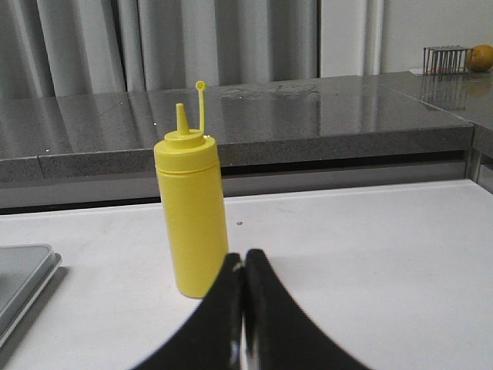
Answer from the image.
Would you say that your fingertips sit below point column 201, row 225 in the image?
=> Yes
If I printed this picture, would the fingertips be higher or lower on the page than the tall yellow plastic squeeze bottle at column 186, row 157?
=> Lower
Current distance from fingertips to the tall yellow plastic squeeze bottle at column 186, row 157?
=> Approximately 22.9 cm
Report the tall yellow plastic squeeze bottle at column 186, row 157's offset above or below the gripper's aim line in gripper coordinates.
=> Down: 3.0 cm
